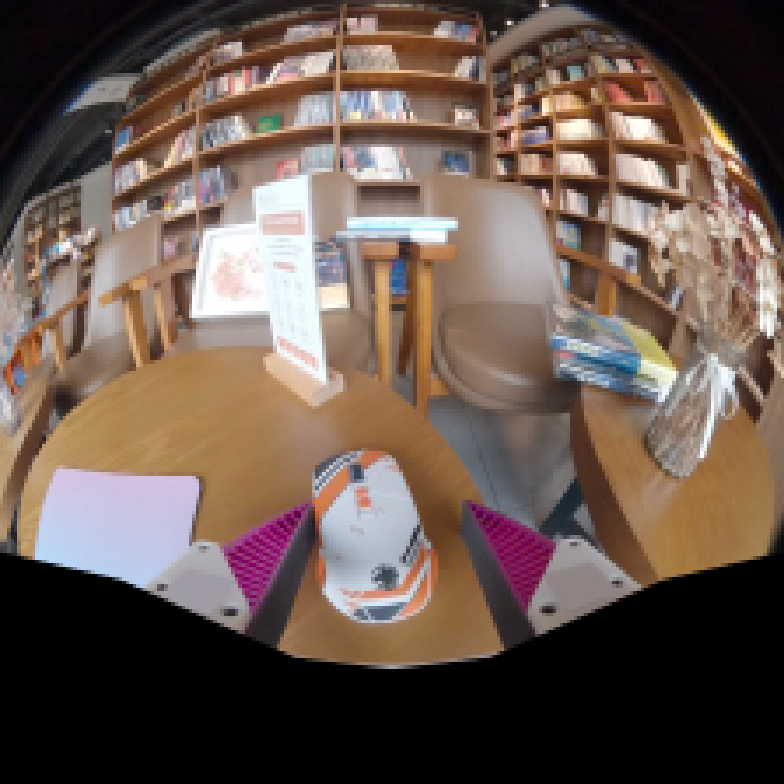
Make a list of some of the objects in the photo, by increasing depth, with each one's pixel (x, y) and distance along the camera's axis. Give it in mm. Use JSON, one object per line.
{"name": "white menu sign", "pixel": [285, 250], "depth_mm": 242}
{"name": "wooden sign holder", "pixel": [281, 369], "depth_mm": 322}
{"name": "book", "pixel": [565, 365], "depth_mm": 327}
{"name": "book", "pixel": [607, 341], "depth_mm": 332}
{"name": "brown leather chair", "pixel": [348, 334], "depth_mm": 642}
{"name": "framed picture", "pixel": [229, 281], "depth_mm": 728}
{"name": "brown leather chair", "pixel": [488, 309], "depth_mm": 784}
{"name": "book", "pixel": [456, 162], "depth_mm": 1371}
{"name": "book", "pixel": [288, 166], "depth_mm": 1405}
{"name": "book", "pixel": [568, 232], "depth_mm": 1991}

